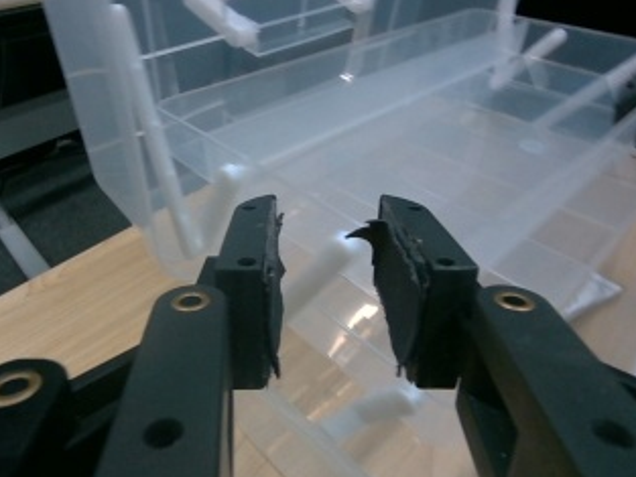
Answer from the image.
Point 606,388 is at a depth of 6 centimeters.
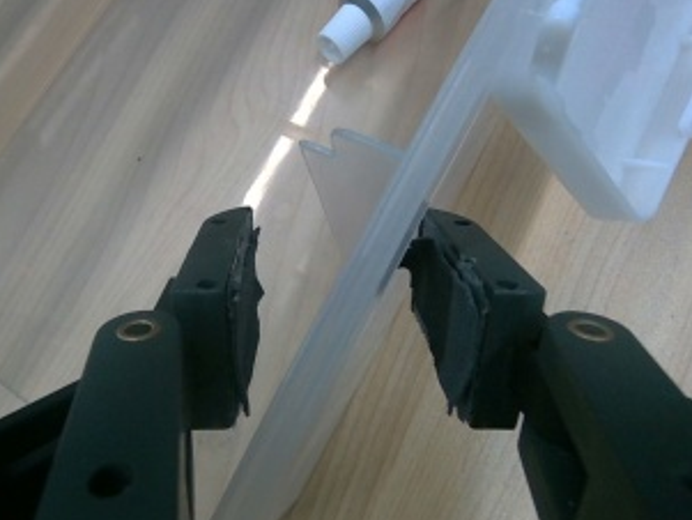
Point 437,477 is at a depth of 15 centimeters.
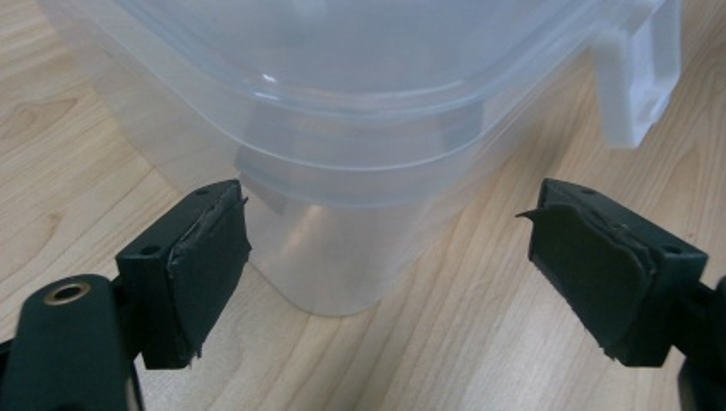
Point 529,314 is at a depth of 16 centimeters.
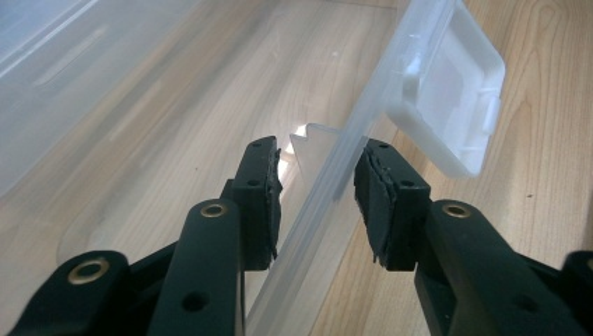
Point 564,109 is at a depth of 19 centimeters.
